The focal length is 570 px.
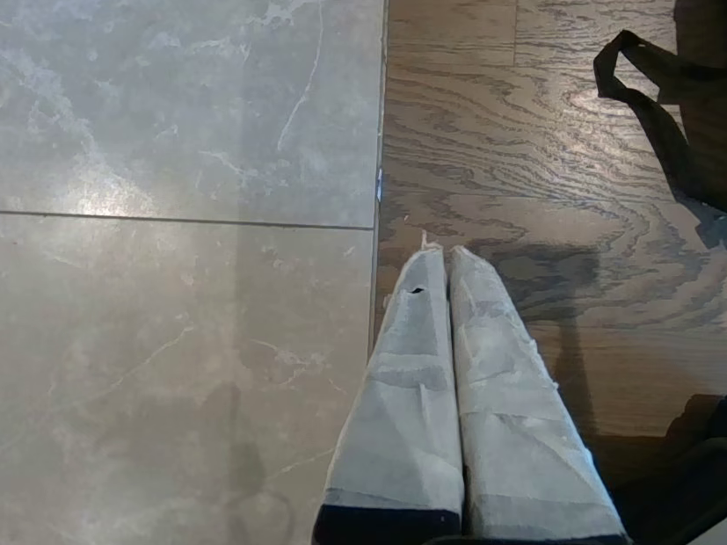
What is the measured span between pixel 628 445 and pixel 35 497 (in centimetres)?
61.3

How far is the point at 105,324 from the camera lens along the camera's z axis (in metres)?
0.577

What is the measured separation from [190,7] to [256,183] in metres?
0.183

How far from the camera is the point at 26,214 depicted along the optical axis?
1.914 feet

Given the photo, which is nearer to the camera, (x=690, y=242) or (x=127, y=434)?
(x=690, y=242)

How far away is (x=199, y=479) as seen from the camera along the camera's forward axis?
0.571 metres

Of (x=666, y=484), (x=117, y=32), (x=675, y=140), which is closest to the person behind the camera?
(x=666, y=484)

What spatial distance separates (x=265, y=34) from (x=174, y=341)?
0.315 metres

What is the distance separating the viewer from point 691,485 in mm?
341

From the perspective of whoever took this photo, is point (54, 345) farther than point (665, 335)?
Yes

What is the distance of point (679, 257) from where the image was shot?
20.89 inches

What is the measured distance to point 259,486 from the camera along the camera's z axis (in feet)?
1.855

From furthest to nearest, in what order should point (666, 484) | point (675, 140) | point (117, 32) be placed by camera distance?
1. point (117, 32)
2. point (675, 140)
3. point (666, 484)

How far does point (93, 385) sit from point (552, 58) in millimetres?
558

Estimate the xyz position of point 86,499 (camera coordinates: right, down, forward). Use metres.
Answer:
(-0.283, 0.235, 0.587)

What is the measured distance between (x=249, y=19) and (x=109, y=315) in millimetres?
322

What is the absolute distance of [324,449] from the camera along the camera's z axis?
561 mm

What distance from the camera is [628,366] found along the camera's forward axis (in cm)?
53.7

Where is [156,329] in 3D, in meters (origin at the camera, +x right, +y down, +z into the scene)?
(-0.202, 0.057, 0.572)

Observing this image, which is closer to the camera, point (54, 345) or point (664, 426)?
point (664, 426)

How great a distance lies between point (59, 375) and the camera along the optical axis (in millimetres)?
584

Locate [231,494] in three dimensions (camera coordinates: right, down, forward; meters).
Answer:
(-0.130, 0.226, 0.569)

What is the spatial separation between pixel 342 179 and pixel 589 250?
0.252 m
